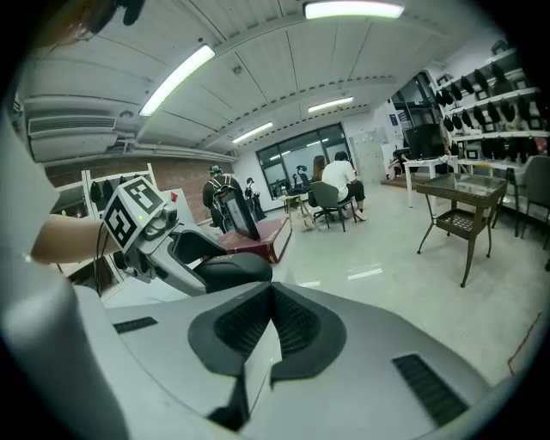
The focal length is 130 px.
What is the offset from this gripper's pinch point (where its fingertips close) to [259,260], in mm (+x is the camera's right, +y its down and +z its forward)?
(-16, 8, 74)

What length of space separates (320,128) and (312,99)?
5.095 feet

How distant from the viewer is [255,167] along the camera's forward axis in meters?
4.400

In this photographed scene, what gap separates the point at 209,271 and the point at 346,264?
139.2cm

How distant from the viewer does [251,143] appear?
4.298 meters

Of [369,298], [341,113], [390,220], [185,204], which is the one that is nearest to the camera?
[369,298]

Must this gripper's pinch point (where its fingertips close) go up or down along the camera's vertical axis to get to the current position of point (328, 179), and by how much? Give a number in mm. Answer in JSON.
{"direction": "up", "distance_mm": 623}

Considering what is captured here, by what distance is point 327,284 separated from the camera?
3.556 ft

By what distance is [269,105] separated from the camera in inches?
99.91

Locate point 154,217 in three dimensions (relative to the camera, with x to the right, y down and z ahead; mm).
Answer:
(-178, -1, 151)

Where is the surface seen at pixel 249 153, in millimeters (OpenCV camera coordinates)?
(-908, -2325, 4331)

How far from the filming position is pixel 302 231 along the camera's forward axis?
91.39 inches

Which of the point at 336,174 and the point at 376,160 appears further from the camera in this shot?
the point at 376,160

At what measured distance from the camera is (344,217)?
7.355 ft

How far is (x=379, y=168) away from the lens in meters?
3.514

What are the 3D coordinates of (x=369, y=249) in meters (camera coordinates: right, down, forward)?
(1.073, 0.356, 1.259)

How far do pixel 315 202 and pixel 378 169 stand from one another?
3.232 meters

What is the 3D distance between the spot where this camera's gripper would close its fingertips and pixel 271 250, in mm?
124

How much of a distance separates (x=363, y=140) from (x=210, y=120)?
178.28 inches

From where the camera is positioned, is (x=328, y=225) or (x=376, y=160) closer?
(x=328, y=225)

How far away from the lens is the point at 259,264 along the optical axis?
0.174 meters

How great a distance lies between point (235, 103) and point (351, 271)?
11.471 feet

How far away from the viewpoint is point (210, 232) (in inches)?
104.42

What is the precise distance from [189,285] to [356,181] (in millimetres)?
2183

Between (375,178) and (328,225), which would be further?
(375,178)

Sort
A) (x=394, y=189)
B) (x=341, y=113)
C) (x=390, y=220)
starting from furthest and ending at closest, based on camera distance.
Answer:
(x=341, y=113) → (x=394, y=189) → (x=390, y=220)

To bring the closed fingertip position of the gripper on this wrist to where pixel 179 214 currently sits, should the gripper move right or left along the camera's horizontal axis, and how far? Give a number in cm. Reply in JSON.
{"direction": "left", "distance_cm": 164.8}
